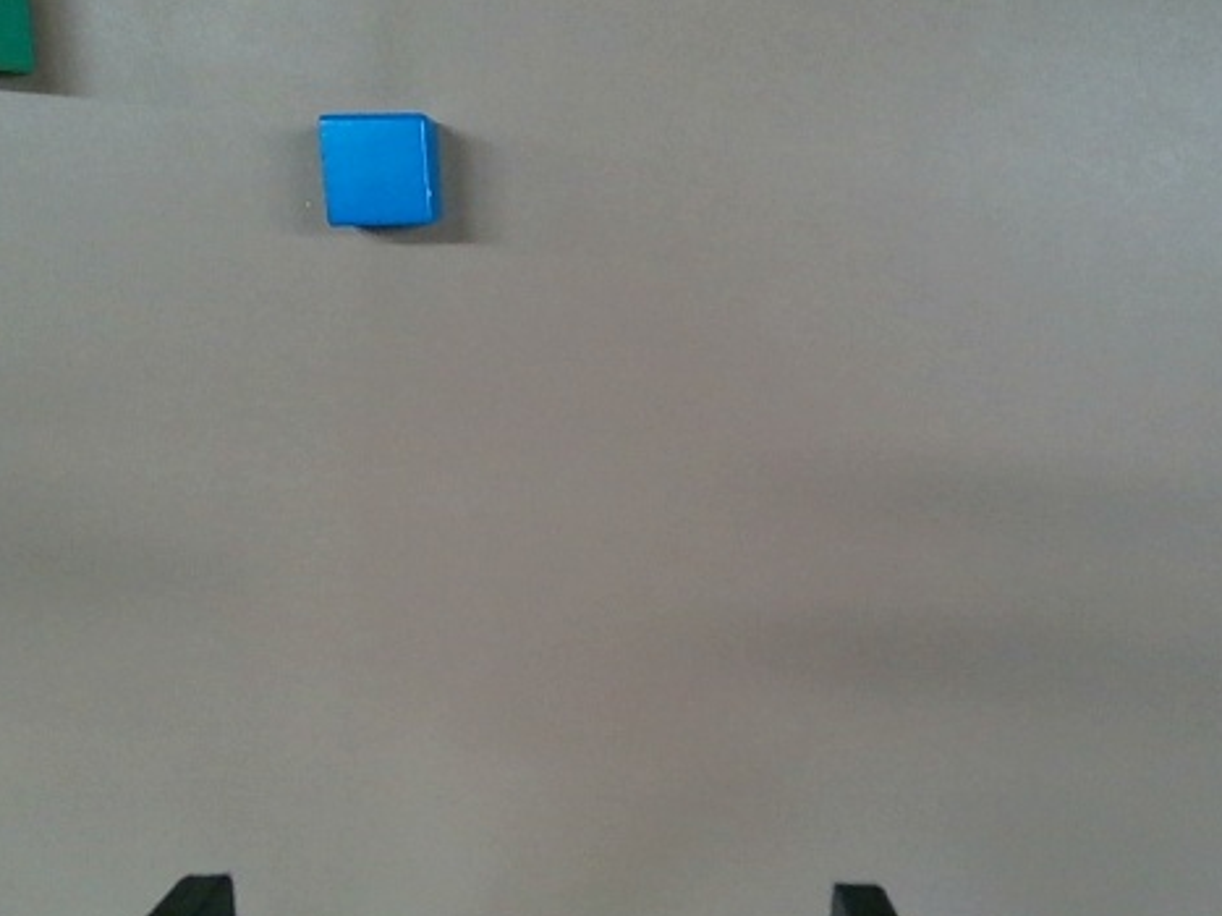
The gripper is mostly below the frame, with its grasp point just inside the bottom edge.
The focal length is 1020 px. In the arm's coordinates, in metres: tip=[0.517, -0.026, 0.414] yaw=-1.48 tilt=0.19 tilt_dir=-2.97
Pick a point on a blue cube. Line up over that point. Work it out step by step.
Blue cube: pixel (383, 174)
Where the gripper would land: (570, 423)
Error right in the image: about -0.084 m
Error up in the image: about 0.129 m
Image right, in the arm's axes = (cos(yaw), sin(yaw)) = (cos(-1.48), sin(-1.48)) = (0.091, -0.996)
Image up, in the arm's axes = (-sin(yaw), cos(yaw)) = (0.996, 0.091)
Move = error right * image right + error up * image up = -0.084 * (0.091, -0.996) + 0.129 * (0.996, 0.091) = (0.121, 0.095) m
Target = tip + move = (0.517, -0.026) + (0.121, 0.095) = (0.638, 0.069) m
Length of the move = sqrt(0.121^2 + 0.095^2) = 0.154 m
Lined up to begin with (within 0.02 m)? 0.154 >= 0.02, so no
